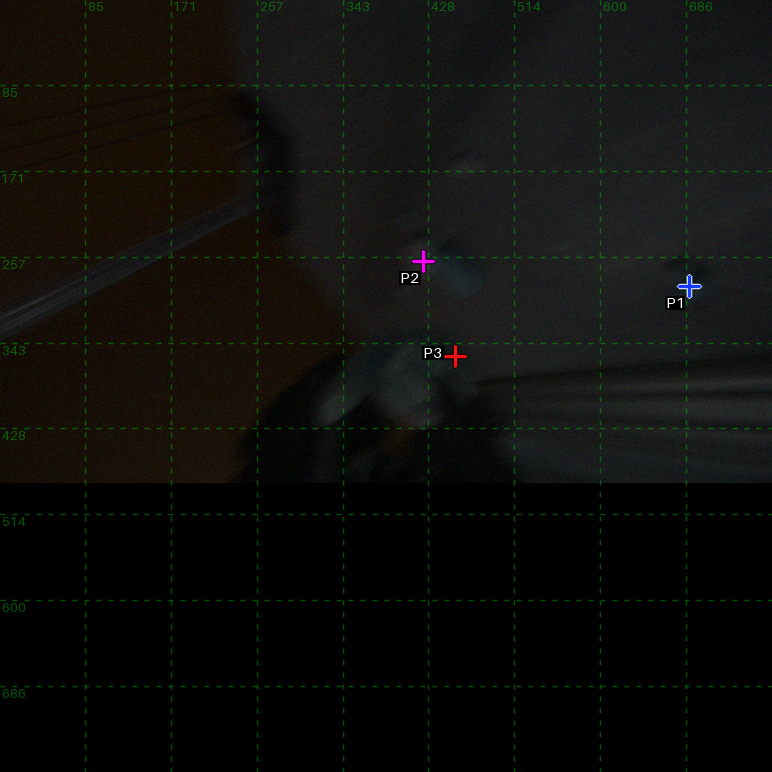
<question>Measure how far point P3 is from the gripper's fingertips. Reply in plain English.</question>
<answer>3.8 cm from the fingertips.</answer>
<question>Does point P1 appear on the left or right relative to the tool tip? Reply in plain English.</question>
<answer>The answer is right.</answer>
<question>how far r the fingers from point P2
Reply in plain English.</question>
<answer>That's about 27.4 cm.</answer>
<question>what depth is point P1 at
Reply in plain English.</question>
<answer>I'd estimate 19.1 cm.</answer>
